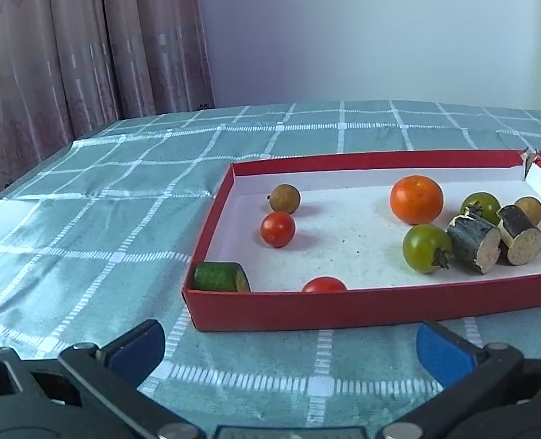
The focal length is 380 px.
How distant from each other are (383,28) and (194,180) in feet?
3.040

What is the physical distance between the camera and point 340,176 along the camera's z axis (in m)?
0.363

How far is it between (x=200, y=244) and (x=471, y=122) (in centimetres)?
48.7

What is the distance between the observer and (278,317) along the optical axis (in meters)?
0.213

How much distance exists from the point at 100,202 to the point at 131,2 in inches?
32.81

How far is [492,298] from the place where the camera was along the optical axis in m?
0.196

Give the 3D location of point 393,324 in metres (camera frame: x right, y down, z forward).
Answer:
(0.073, 0.062, 0.213)

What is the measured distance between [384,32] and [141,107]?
0.768m

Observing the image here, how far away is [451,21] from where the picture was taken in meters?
0.931

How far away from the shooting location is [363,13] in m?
1.038

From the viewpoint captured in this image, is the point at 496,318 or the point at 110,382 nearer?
the point at 110,382

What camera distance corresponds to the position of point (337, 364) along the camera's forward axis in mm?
194

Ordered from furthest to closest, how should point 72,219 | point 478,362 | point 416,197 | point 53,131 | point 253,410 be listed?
point 53,131 → point 72,219 → point 416,197 → point 253,410 → point 478,362

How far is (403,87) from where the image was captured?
3.619 ft

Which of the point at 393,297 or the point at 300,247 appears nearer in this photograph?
the point at 393,297

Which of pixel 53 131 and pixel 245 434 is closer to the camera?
pixel 245 434

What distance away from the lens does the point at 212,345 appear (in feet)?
0.708

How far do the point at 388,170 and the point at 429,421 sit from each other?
32.1 cm

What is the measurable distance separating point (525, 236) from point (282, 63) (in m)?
1.156

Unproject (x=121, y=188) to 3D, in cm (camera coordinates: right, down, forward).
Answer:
(-17.8, -3.7, 43.2)

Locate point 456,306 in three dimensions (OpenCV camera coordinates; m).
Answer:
(0.108, 0.051, 0.201)

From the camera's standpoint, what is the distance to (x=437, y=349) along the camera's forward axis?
11.0 centimetres

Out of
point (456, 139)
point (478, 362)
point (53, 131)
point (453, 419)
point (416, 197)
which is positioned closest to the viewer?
point (453, 419)
